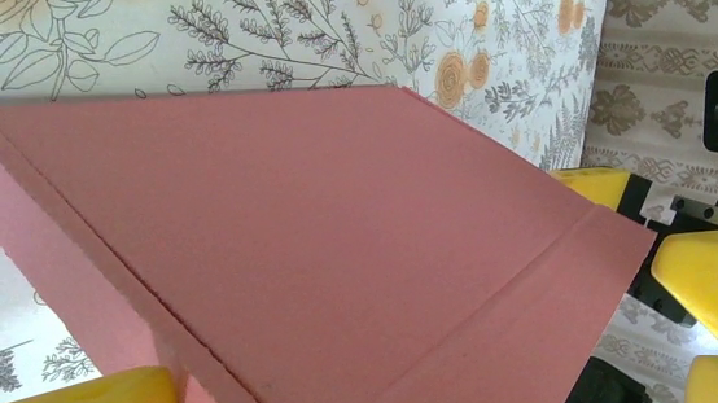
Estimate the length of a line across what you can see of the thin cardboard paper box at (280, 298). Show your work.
Physical size ≈ 16.3 cm
Edges: (46, 298), (618, 298)
Size in the image = 618 − 46 = 572 px
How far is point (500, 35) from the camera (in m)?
0.393
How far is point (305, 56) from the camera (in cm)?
23.5
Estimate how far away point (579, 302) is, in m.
0.153
